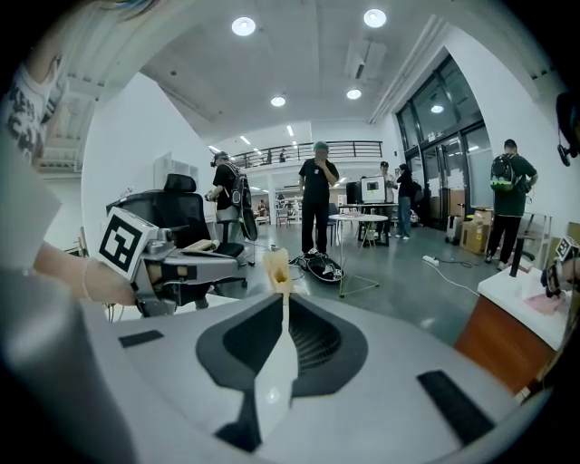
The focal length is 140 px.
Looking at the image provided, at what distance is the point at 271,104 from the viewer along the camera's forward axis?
468.5cm

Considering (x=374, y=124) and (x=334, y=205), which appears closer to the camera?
(x=334, y=205)

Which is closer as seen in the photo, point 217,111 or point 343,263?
point 343,263

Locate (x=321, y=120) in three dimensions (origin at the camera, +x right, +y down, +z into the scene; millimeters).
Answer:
(1474, -5049, 5445)

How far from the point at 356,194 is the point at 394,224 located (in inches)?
98.90

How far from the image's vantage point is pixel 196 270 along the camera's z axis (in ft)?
0.488

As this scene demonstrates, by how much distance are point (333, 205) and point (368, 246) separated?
1.079 meters

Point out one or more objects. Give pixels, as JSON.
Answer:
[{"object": "cream toothbrush", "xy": [273, 381]}]

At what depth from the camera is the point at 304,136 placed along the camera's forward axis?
22.596 ft

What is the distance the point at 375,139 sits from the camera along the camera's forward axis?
484.8 centimetres

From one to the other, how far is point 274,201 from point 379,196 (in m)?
4.430

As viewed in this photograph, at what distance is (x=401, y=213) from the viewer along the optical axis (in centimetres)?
244.7

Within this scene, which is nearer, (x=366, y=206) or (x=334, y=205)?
(x=366, y=206)

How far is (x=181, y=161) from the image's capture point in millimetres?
2325

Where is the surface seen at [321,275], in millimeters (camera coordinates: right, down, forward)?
(322, 500, 1351)

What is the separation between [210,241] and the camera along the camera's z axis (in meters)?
1.091

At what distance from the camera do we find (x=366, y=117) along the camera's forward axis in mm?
4699

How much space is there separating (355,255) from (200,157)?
4.072 metres
